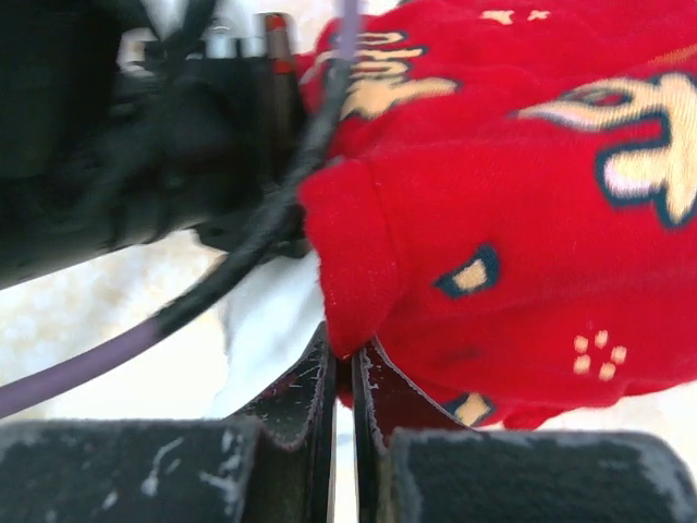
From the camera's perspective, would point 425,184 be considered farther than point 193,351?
No

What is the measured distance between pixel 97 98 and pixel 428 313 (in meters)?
0.101

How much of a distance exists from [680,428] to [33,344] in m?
0.572

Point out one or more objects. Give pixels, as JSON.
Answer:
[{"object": "purple cable", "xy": [61, 372]}]

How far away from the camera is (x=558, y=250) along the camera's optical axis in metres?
0.123

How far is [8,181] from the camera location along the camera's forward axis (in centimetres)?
12.4

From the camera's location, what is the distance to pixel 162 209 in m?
0.164

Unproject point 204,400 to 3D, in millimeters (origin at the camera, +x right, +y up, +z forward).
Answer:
(-122, -117, 399)

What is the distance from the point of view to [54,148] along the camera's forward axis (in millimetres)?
114

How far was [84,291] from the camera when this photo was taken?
1.354 ft

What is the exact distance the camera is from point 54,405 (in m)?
0.394

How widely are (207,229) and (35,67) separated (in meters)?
0.122

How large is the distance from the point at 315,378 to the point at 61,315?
0.395 meters

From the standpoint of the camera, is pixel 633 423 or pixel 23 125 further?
pixel 633 423

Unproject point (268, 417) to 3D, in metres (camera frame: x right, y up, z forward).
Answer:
(-0.013, -0.025, 0.076)

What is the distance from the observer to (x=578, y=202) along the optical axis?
0.400 feet

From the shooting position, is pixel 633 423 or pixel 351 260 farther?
pixel 633 423

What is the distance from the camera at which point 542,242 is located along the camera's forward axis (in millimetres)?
123
